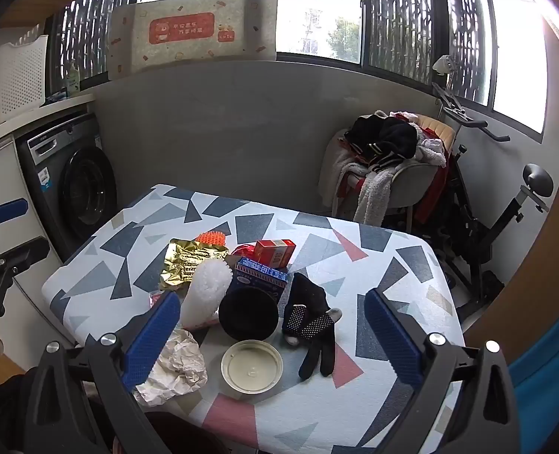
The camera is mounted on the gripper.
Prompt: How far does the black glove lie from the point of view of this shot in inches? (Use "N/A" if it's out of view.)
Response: 13.8 inches

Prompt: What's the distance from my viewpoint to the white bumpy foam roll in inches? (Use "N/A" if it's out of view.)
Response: 10.8 inches

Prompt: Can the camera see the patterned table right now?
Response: yes

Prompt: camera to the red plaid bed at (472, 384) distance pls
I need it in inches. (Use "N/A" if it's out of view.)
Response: N/A

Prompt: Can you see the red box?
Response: yes

